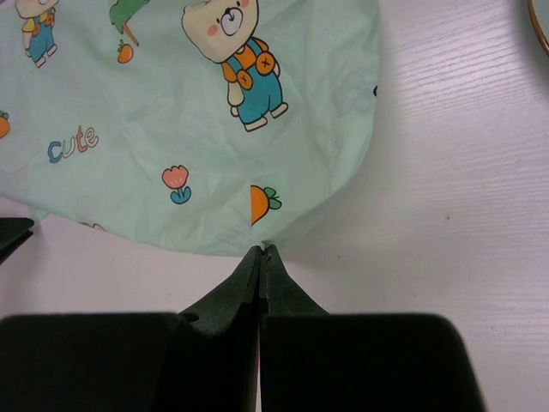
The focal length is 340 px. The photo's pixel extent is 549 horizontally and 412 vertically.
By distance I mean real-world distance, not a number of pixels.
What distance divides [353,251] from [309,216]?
0.049 meters

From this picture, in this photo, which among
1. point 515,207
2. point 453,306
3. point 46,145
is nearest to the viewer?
point 515,207

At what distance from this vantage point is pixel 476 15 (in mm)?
210

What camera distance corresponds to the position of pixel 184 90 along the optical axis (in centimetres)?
31.0

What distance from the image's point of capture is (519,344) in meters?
0.227

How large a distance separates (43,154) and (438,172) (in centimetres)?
44.5

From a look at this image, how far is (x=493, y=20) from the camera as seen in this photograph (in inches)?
8.13

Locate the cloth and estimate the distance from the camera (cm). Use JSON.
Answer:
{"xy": [172, 129], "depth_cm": 32.1}

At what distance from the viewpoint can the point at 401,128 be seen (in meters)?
0.237

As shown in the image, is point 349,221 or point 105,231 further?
point 105,231

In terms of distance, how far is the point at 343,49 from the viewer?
0.243 metres

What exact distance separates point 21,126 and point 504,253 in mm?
539

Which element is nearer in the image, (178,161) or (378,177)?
(378,177)

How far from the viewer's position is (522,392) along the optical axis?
23.1cm

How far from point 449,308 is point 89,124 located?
0.393 meters

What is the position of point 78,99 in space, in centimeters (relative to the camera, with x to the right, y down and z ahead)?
(-22.1, -12.1, 37.6)

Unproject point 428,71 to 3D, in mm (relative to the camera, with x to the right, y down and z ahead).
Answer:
(102, -91, 225)

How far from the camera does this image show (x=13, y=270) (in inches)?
19.35
